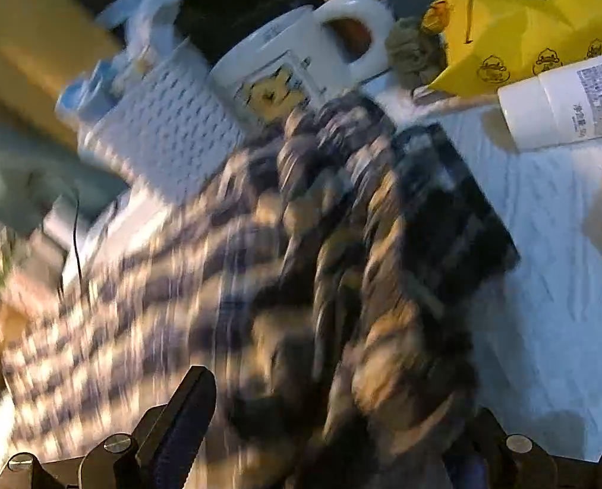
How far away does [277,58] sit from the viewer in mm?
222

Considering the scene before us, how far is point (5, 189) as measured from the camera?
32.0 cm

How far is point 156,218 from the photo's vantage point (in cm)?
33.8

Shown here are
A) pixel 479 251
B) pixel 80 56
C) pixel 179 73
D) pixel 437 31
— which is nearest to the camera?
pixel 479 251

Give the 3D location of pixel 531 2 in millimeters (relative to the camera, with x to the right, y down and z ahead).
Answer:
(103, -115, 116)

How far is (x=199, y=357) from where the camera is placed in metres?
0.132

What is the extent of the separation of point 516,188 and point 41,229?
500 millimetres

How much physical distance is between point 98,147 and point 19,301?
11.46 inches

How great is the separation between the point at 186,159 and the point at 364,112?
0.512 feet

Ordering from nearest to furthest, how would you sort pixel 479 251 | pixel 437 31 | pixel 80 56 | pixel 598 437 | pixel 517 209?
1. pixel 598 437
2. pixel 479 251
3. pixel 517 209
4. pixel 437 31
5. pixel 80 56

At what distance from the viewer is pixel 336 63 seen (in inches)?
9.64

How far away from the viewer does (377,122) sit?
0.499ft

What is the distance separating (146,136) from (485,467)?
27.0 cm

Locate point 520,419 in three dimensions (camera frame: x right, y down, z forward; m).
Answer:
(0.067, 0.053, 0.088)

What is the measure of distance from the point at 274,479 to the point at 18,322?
0.490 meters

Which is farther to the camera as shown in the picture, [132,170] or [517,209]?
[132,170]

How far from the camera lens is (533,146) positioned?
13.8cm

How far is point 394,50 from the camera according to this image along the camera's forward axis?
0.196m

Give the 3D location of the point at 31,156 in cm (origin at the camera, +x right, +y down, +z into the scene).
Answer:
(-28.4, -9.9, 30.3)

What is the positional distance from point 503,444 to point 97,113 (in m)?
0.286

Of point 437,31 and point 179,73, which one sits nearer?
point 437,31

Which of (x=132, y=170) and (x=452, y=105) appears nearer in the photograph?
(x=452, y=105)

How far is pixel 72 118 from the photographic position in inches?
8.68
